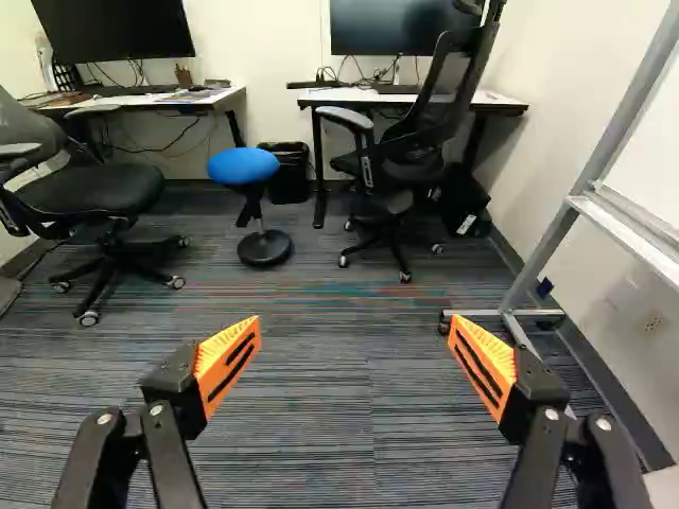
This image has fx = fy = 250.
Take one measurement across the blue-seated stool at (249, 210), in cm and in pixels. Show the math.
True span ≈ 60.9 cm
Endpoints: (239, 147), (259, 265)
Span in pixels = √((259 - 239)² + (265 - 147)²) = 120 px
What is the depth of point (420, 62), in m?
1.564
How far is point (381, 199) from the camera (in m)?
1.377
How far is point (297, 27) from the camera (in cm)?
153.4
